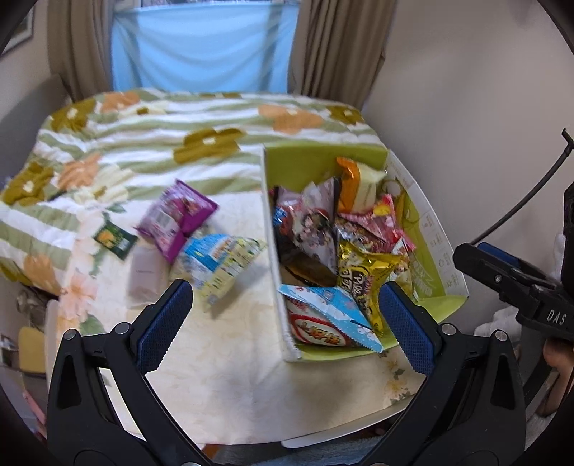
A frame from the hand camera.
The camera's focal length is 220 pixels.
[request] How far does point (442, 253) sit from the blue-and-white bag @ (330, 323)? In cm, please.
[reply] 20 centimetres
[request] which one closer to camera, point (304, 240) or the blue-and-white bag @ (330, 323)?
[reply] the blue-and-white bag @ (330, 323)
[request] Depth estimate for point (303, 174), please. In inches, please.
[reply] 15 inches
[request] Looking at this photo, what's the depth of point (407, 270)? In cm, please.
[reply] 28 centimetres
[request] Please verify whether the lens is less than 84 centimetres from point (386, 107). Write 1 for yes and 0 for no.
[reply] 0
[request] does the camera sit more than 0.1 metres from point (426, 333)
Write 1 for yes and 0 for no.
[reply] 0
